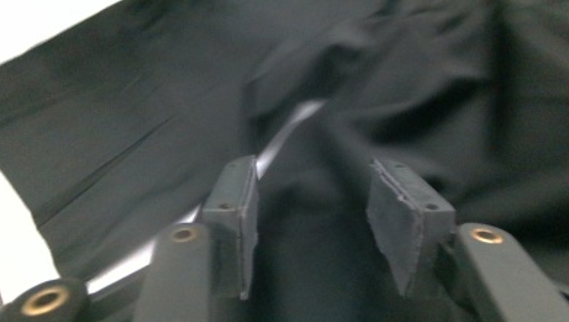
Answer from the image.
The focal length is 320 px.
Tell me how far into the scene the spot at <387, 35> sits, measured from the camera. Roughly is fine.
~214 millimetres

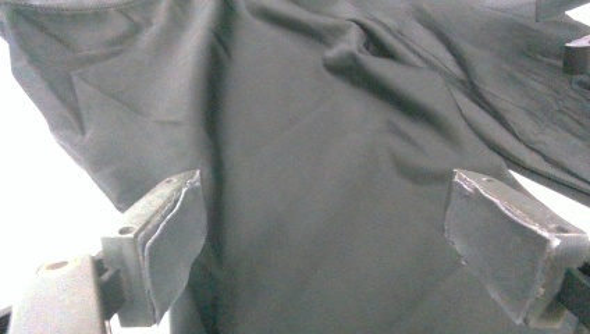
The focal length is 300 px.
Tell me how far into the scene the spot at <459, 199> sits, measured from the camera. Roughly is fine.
~85 millimetres

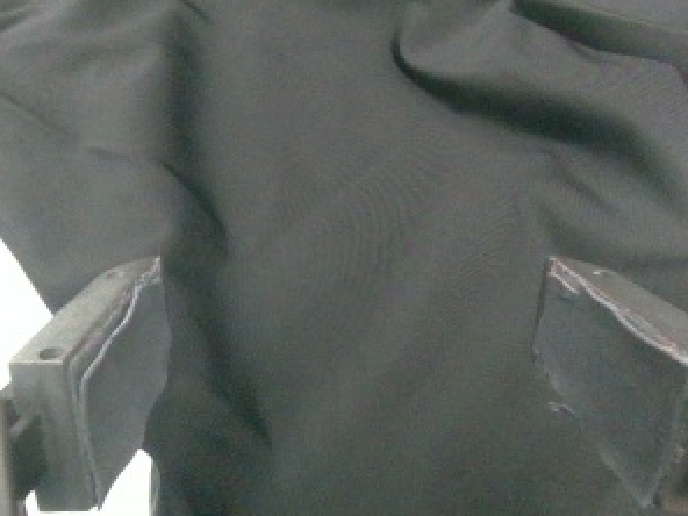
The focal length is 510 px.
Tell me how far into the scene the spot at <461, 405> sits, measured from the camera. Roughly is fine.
~136 millimetres

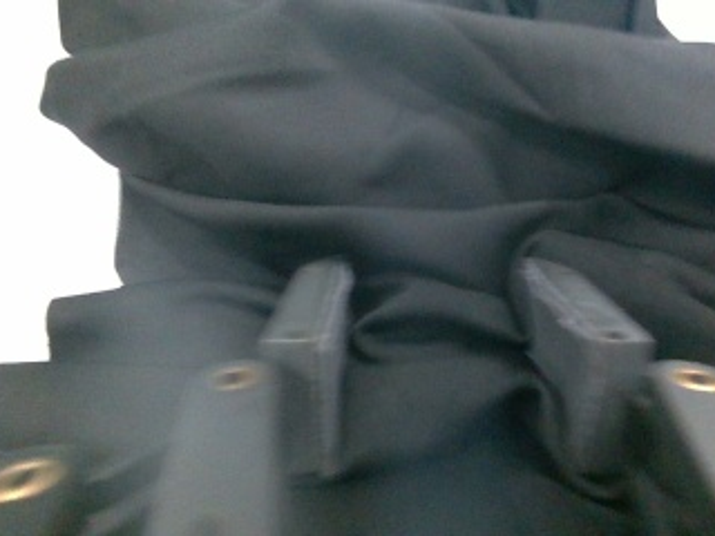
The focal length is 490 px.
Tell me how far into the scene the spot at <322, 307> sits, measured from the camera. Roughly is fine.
~89 millimetres

